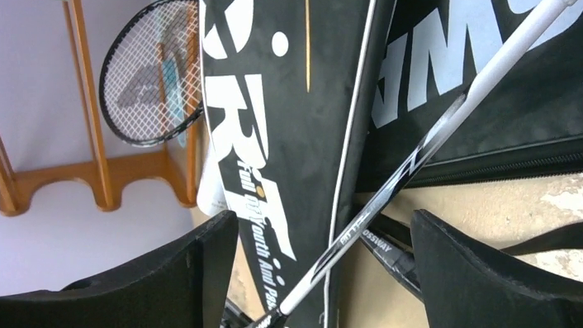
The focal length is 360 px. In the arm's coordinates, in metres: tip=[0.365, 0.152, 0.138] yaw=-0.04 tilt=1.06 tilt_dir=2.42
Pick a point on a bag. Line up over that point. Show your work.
Bag: at (561, 122)
Spot straight below the gripper: (479, 170)
Gap right in the picture ≈ 0.037 m
Gap up in the picture ≈ 0.032 m
Picture right, in the arm's axes = (cos(yaw), sin(yaw)) = (cos(-0.04), sin(-0.04)) = (0.999, -0.040)
Picture up, in the arm's axes = (-sin(yaw), cos(yaw)) = (0.040, 0.999)
Move = gap right × picture right + gap up × picture up = 0.037 × (0.999, -0.040) + 0.032 × (0.040, 0.999) = (0.038, 0.030) m
Target = tip + move = (0.365, 0.152) + (0.038, 0.030) = (0.403, 0.182) m
Length of the move = √(0.038² + 0.030²) = 0.048 m
Lined up before moving (within 0.02 m)? 0.048 ≥ 0.02, so no
